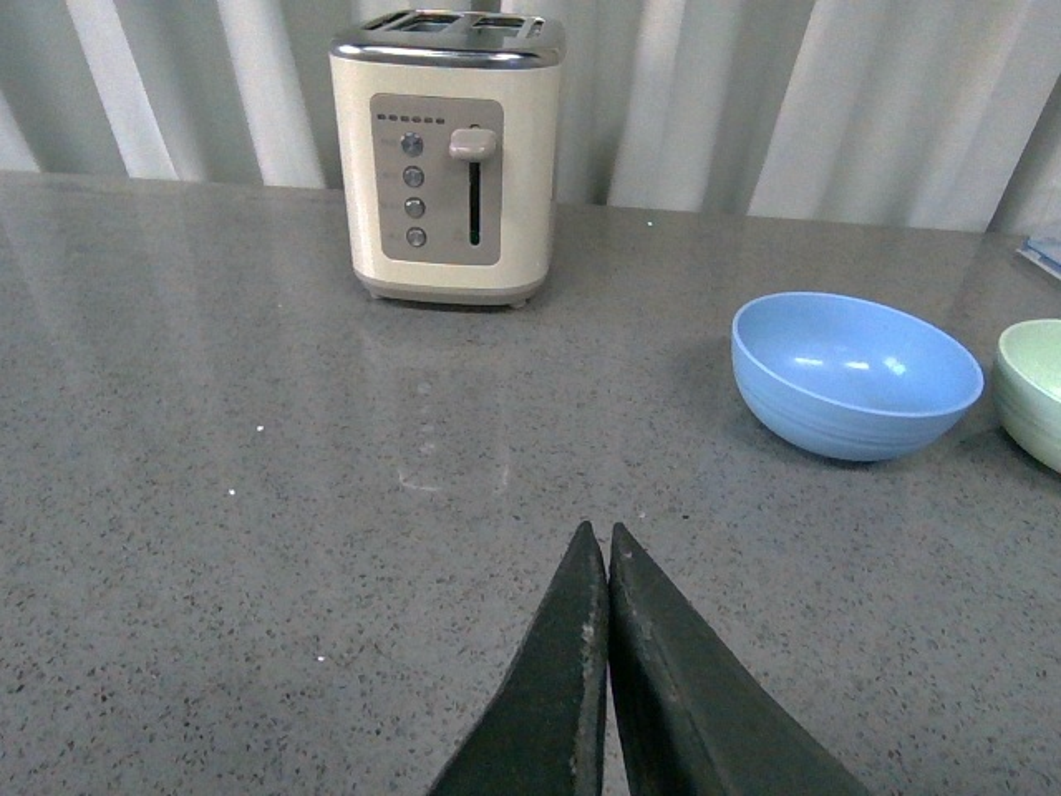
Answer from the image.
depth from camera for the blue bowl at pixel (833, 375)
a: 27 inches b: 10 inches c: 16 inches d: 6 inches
c
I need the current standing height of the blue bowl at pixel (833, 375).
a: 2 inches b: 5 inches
a
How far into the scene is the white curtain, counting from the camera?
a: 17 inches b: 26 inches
b
